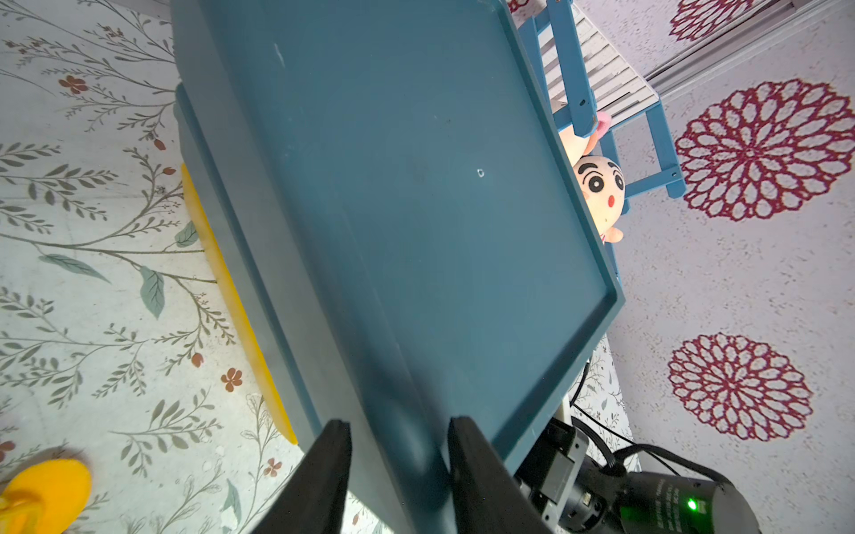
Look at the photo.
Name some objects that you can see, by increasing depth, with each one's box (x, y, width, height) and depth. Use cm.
blue white toy chair: [518, 0, 168, 214], 31.5 cm
yellow object: [559, 125, 31, 41], 36.7 cm
cartoon character plush toy: [574, 156, 51, 87], 41.9 cm

